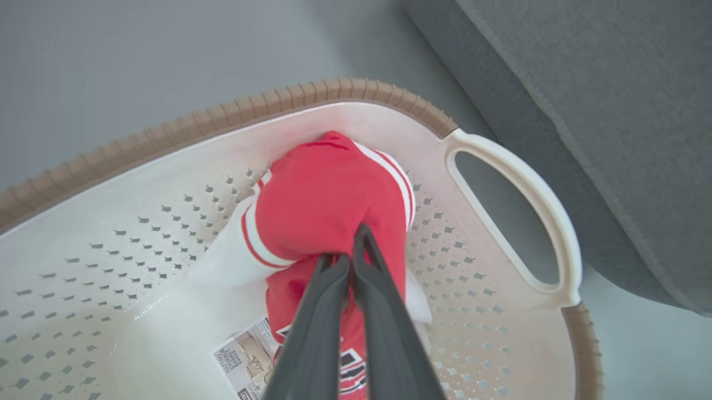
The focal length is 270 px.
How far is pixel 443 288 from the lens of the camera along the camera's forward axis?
0.718ft

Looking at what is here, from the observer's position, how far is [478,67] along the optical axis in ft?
0.894

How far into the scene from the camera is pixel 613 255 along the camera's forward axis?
260mm

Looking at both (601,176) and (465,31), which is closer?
(601,176)

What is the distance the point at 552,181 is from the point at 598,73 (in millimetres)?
104

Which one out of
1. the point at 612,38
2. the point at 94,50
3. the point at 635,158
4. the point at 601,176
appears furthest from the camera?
the point at 94,50

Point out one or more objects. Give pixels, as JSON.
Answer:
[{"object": "basket", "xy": [167, 139]}]

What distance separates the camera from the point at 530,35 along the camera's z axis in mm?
223

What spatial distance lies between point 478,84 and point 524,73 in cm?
4.8

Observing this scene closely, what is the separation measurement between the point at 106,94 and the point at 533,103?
1.496 feet

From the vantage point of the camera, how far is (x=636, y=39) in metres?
0.176

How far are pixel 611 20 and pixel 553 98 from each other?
0.065 meters

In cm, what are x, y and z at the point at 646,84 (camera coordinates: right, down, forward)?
(20.8, -9.3, 18.3)

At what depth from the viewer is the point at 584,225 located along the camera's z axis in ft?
0.876

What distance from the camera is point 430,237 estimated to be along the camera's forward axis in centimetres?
20.1

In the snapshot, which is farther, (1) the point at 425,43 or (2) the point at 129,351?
(1) the point at 425,43

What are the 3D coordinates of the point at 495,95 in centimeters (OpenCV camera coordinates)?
(14.1, -12.0, 27.3)

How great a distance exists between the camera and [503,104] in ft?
0.890
